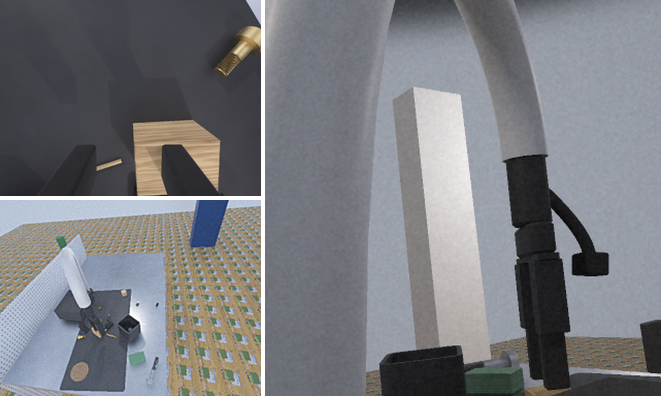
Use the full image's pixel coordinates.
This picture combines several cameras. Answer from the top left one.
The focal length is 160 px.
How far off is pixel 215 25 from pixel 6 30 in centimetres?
17.9

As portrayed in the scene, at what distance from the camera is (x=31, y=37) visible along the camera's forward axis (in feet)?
0.461

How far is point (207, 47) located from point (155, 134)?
0.090 m

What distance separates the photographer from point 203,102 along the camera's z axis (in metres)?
0.151

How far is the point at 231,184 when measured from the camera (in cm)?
16.5

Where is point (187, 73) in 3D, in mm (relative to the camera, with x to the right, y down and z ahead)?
(52, -22, 147)

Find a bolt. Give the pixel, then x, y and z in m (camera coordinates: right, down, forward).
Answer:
[245,45], at (0.090, -0.041, 0.127)

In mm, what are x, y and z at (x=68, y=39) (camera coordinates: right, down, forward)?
(-53, -51, 141)

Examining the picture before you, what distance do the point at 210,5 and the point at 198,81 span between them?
0.065 m

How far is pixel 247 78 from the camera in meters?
0.148

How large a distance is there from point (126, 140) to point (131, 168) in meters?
0.030

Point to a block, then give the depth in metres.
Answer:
(172, 134), 0.120 metres

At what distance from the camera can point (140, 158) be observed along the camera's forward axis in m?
0.108

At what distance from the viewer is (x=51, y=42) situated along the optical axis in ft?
0.464

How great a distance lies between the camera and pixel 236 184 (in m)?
0.165

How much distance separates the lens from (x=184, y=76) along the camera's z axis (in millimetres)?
147
